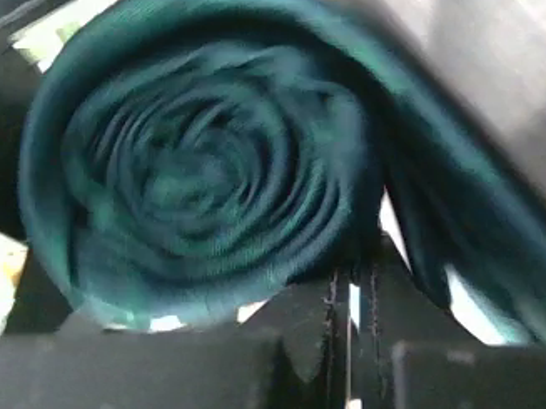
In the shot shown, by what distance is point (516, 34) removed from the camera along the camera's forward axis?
0.066 meters

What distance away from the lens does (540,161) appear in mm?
81

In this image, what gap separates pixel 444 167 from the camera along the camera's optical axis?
98 millimetres

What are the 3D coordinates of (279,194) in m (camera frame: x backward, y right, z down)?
(-0.109, 0.001, -0.002)

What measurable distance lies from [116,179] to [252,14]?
0.037 metres

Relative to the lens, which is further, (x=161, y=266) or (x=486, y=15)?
(x=161, y=266)

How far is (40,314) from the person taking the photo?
0.607ft

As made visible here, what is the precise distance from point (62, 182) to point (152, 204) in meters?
0.018

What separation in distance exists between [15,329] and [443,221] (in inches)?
4.97

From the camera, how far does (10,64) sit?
18.7cm

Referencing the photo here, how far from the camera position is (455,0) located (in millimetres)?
74

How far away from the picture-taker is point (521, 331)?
0.108 m

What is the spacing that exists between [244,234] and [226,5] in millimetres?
38

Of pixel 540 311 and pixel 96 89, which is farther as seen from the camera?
pixel 96 89

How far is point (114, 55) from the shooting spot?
0.385 feet

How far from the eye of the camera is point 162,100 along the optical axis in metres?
0.115

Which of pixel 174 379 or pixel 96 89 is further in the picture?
pixel 96 89

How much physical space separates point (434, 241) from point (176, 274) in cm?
4.6

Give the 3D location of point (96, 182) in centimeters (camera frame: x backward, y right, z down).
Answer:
(-11.9, -3.0, -0.4)

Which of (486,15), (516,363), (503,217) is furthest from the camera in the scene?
(503,217)

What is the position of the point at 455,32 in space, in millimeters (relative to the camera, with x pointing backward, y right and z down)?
(-80, 23, -22)

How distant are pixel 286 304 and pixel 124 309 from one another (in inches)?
1.22

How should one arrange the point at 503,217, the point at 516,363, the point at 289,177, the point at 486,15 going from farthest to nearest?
the point at 289,177 → the point at 503,217 → the point at 486,15 → the point at 516,363
